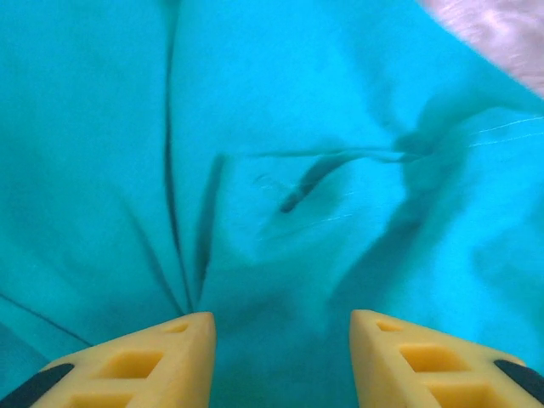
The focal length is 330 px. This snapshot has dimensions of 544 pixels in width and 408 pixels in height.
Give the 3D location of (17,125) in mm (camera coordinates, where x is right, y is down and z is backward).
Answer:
(-93, -29, -119)

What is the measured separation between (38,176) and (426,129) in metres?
0.156

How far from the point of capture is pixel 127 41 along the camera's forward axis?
0.417ft

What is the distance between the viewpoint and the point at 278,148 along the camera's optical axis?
0.438 ft

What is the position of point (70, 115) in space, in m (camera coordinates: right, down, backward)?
(-0.076, -0.033, -0.122)

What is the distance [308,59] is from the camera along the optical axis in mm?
138

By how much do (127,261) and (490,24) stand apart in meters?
0.204

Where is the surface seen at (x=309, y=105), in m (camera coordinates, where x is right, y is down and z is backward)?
(0.014, -0.040, -0.136)

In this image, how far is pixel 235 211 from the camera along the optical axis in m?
0.122

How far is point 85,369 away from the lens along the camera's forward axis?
0.062 m

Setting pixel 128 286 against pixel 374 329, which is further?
pixel 128 286

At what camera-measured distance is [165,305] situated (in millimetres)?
119

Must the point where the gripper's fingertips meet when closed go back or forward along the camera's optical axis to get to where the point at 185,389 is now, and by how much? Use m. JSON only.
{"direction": "back", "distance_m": 0.025}

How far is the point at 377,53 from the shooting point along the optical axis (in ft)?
0.479

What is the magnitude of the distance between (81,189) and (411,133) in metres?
0.135

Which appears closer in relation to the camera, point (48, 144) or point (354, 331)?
point (354, 331)

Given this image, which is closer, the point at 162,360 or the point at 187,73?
the point at 162,360

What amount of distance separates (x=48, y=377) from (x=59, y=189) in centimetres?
7.7

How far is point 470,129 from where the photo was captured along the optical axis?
13.9 centimetres

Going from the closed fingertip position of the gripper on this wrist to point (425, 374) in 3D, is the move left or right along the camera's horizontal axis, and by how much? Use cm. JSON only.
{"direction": "right", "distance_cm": 2.5}

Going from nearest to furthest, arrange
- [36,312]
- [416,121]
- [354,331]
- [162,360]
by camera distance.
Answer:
[162,360]
[354,331]
[36,312]
[416,121]

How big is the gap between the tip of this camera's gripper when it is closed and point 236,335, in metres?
0.028

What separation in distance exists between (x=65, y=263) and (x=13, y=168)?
0.038 m

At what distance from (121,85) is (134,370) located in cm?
10.1

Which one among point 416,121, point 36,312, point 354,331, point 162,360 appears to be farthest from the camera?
point 416,121

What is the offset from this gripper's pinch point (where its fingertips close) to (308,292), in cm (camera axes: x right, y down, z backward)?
(1.0, -0.4, -2.5)

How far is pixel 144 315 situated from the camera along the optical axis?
11.7cm
